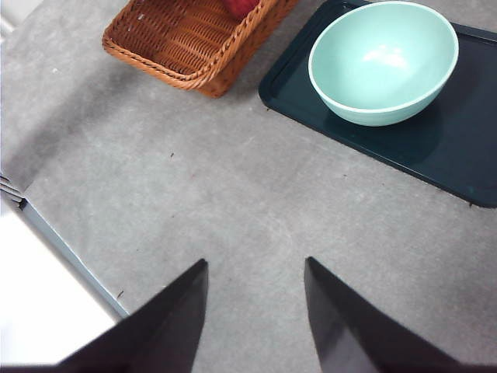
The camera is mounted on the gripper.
Q: Which way should the camera pan to bring the teal bowl at pixel (384, 60) to the middle of the frame: right or left?
A: Right.
Q: In a top-bottom mirrored copy of this photo, which side shows the teal bowl at pixel (384, 60), left or right?
A: Right.
Q: Swinging the camera to the right, is the tray at pixel (446, 145) lost from view later or earlier than the middle of the current shot?
A: Later.
